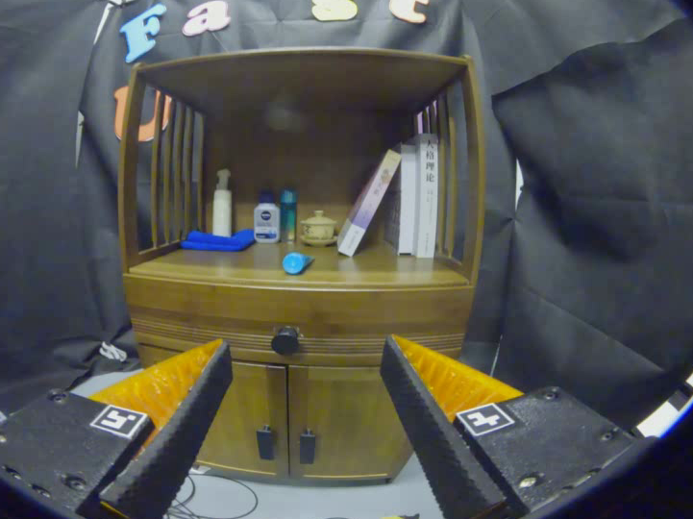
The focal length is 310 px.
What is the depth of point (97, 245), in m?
1.073
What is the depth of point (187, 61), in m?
0.406
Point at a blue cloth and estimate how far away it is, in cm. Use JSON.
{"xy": [204, 242], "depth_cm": 62.6}
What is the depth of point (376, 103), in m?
0.636
